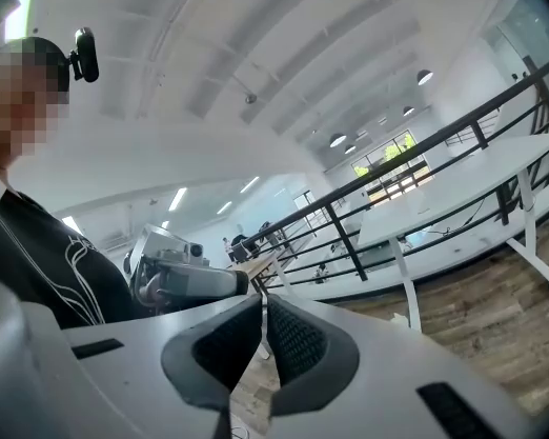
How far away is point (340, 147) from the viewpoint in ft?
22.984

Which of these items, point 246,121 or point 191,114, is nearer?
point 191,114

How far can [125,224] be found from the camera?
14.870 ft

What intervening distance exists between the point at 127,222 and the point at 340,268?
22.047 feet

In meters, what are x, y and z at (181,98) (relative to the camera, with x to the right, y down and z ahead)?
(-1.701, -2.256, 2.239)

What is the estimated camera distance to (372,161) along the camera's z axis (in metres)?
7.028

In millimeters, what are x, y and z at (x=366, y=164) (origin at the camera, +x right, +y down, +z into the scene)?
(4636, -2724, 7182)

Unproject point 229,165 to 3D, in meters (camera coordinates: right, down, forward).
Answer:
(-0.964, -1.168, 3.268)

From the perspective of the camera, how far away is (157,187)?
1.965 meters

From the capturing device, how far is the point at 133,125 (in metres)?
1.776

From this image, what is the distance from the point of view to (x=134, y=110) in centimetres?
165.1

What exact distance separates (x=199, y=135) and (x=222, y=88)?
40.38 inches

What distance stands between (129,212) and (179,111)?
3.819 metres

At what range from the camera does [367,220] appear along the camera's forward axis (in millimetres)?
1005

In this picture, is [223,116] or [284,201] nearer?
[223,116]

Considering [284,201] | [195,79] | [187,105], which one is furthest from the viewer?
[284,201]

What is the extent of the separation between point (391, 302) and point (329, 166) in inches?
312.17

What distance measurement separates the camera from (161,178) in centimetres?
203.0

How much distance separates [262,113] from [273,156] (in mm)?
1338

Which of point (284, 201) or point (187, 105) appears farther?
point (284, 201)

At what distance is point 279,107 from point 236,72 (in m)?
2.027

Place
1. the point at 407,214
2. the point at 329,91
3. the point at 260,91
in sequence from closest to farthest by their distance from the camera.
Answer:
the point at 407,214 → the point at 260,91 → the point at 329,91

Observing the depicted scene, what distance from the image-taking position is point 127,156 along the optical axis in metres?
1.669
